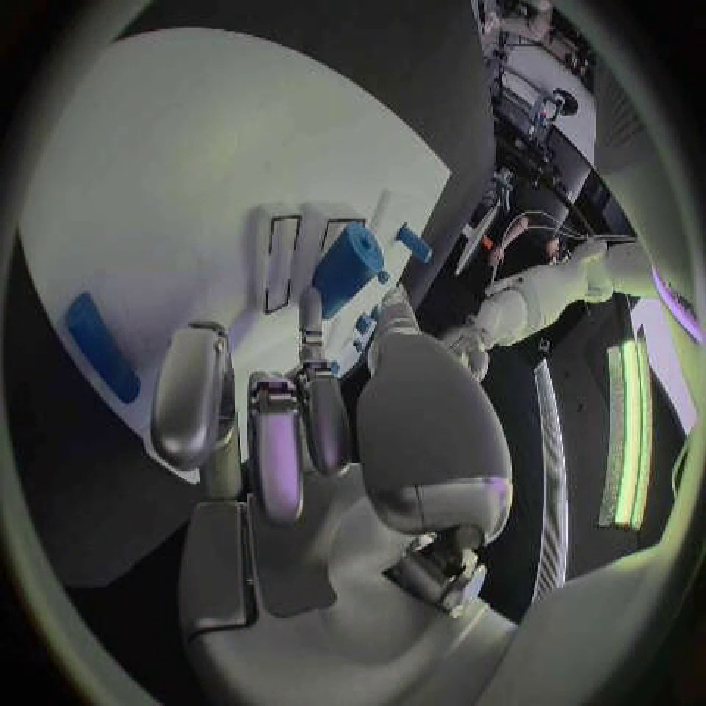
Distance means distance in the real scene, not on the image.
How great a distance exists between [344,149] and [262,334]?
0.415 feet

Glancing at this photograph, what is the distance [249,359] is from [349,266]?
0.349 feet

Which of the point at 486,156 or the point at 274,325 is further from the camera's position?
the point at 486,156

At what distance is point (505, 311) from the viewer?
1.125ft

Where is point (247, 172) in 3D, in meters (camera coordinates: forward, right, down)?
(0.073, -0.048, -0.068)

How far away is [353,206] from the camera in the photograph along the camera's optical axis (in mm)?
142

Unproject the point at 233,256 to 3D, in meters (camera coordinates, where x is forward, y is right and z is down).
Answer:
(0.095, -0.064, -0.042)

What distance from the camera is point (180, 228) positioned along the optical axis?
6.3cm

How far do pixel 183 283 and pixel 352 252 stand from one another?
96 mm

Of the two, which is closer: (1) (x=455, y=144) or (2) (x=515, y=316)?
(1) (x=455, y=144)

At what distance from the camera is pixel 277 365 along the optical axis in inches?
7.90

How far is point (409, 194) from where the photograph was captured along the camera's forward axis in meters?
0.190

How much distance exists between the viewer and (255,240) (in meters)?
0.100

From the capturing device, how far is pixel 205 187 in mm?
62

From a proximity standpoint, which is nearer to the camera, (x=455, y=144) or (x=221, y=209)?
(x=221, y=209)

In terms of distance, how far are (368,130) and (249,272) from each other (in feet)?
0.361

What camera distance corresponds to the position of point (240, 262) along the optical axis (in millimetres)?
101

